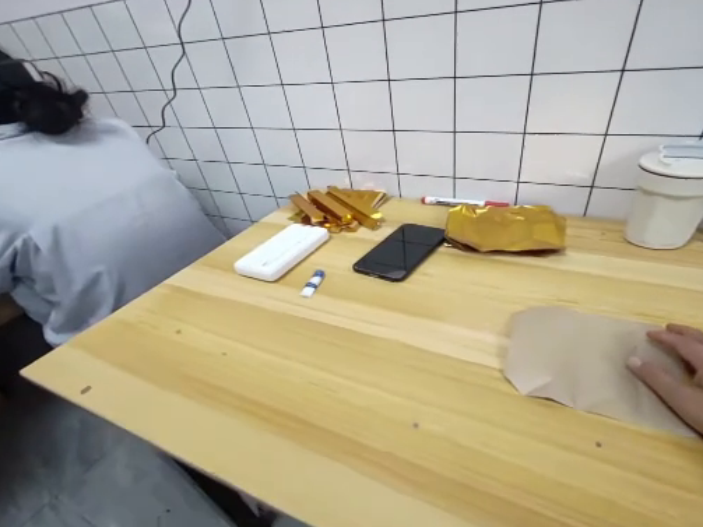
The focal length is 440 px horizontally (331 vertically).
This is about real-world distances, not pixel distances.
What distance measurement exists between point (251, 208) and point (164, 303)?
0.50 meters

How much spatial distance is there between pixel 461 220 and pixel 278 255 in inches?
11.09

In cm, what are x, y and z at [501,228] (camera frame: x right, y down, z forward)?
(21.0, -6.6, 62.0)

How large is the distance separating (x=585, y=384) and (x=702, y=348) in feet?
0.33

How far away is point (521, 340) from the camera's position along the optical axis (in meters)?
0.45

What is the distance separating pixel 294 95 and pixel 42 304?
0.71 m

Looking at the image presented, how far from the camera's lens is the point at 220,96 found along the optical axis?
31.64 inches

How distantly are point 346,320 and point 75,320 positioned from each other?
52.1 centimetres

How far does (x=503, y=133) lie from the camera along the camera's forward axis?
0.63m

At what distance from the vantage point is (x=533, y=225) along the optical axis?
0.62 metres

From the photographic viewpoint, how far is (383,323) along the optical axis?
51.0cm

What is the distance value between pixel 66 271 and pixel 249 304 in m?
0.32

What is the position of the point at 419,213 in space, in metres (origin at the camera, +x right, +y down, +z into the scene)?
(0.111, -0.110, 0.719)

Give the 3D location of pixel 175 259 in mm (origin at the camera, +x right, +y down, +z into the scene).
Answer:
(-317, -10, 788)

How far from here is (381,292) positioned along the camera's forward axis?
553mm

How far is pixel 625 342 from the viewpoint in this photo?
446 millimetres

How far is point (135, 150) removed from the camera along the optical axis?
72.8 centimetres

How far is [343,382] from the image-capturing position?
0.43 meters
